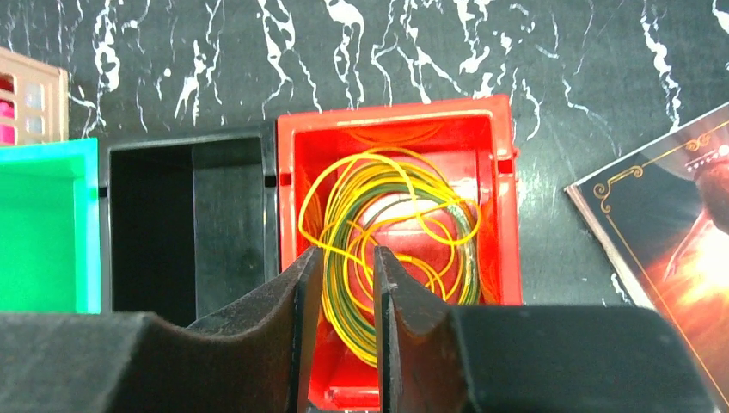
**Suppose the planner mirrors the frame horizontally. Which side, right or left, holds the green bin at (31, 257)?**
Right

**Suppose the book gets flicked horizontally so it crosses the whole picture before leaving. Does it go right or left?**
Left

